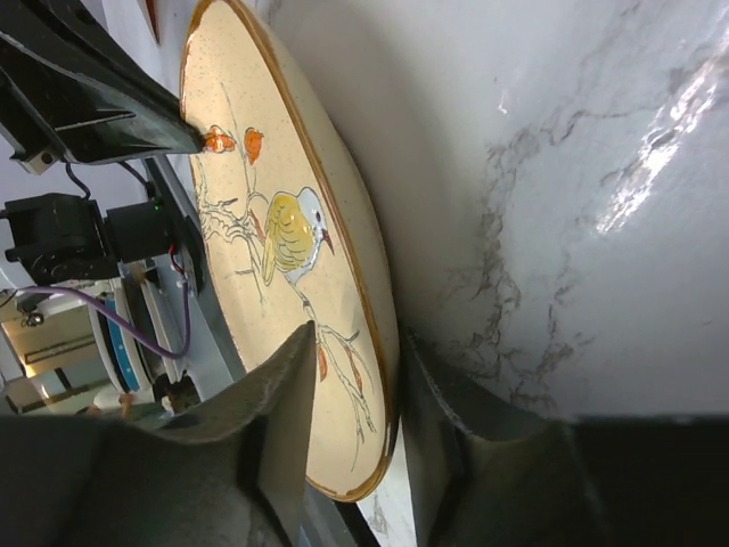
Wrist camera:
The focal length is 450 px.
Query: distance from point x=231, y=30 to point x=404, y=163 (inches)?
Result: 3.2 inches
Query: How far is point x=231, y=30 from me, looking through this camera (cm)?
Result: 15.1 centimeters
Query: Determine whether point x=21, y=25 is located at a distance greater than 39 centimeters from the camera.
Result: no
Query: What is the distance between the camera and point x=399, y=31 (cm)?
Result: 11.2 centimeters
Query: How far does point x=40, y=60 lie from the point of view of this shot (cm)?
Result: 20.7 centimeters
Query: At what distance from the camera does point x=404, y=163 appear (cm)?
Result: 12.6 centimeters
